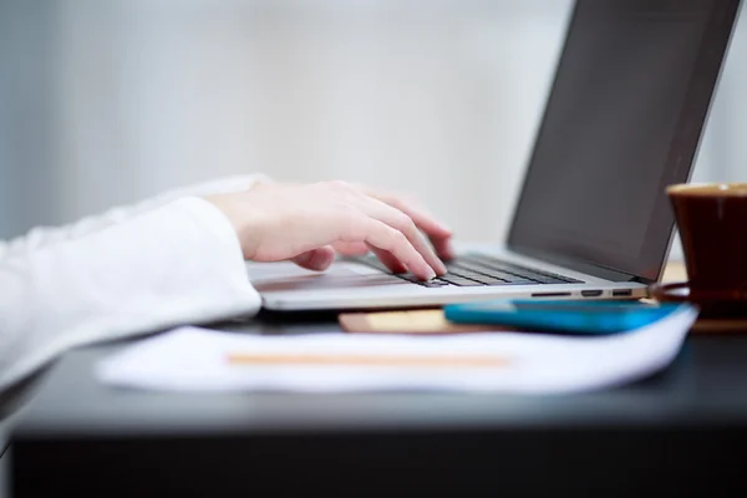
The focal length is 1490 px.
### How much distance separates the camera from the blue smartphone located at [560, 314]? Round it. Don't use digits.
seventy-two centimetres

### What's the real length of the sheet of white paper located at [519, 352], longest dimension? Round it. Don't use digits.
twenty-five centimetres

